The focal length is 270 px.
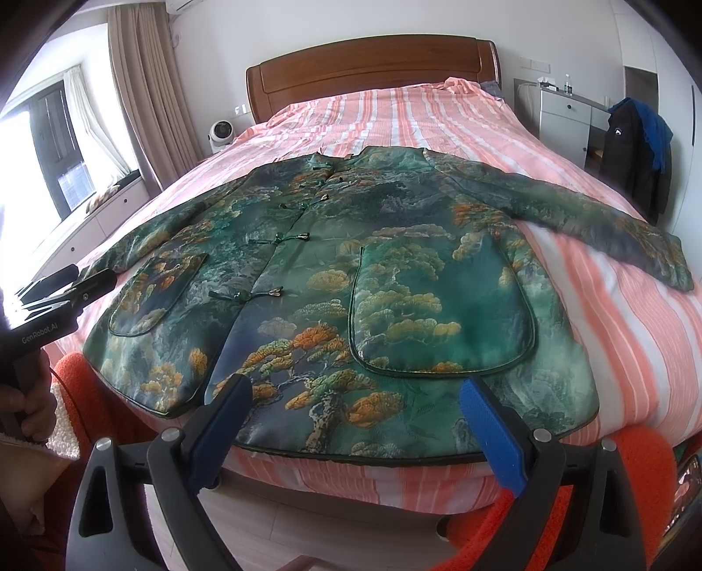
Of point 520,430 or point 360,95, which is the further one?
point 360,95

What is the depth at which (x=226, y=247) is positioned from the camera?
323mm

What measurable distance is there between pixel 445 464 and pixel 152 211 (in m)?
0.91

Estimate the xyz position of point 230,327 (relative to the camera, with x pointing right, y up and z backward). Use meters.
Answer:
(-0.109, -0.022, -0.220)

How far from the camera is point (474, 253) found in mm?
222

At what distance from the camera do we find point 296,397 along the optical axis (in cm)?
16.4

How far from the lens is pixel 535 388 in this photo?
0.14m

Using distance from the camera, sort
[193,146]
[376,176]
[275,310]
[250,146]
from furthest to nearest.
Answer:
1. [193,146]
2. [250,146]
3. [376,176]
4. [275,310]

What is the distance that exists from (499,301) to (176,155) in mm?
2564

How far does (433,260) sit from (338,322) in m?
0.10

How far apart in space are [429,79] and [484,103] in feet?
1.39

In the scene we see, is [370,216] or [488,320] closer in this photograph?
[488,320]

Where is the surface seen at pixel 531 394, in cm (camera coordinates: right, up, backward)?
(11.1, -5.8, -13.6)

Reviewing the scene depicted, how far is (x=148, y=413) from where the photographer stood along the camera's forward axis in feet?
0.59

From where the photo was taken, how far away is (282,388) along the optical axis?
17.0cm

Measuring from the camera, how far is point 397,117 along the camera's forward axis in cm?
107.9

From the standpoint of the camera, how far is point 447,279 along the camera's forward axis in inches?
8.24

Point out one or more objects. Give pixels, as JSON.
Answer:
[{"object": "striped sheet", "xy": [614, 307]}]
